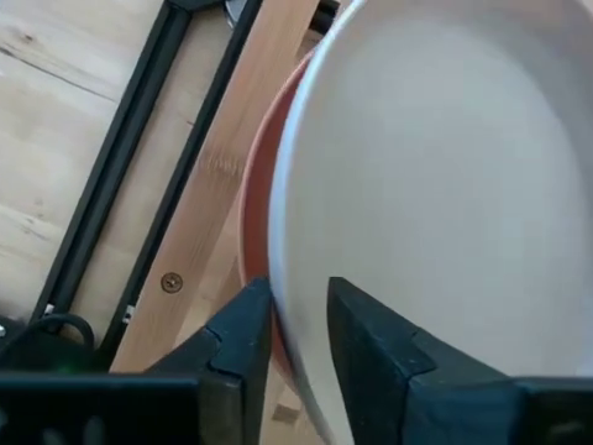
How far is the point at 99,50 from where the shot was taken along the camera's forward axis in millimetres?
302

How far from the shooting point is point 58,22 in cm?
29.5

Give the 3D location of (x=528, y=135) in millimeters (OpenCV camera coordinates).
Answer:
(91, -34, 163)

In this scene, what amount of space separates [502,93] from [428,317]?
88 millimetres

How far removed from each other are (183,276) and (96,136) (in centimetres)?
20.3

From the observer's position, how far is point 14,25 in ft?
0.95

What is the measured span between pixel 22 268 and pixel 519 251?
13.10 inches

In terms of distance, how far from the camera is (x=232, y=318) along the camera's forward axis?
76 millimetres

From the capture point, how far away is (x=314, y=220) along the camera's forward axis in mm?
117

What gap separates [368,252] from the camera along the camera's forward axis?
129 millimetres

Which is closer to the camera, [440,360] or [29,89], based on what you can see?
[440,360]

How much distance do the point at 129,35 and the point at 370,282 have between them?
0.29 m

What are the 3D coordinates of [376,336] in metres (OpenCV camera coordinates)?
(0.014, 0.020, 0.072)

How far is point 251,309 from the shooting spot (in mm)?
81

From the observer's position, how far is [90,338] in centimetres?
28.0

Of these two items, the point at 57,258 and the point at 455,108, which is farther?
the point at 57,258

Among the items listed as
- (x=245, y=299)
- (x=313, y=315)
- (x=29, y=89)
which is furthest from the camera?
(x=29, y=89)

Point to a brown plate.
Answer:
(256, 247)
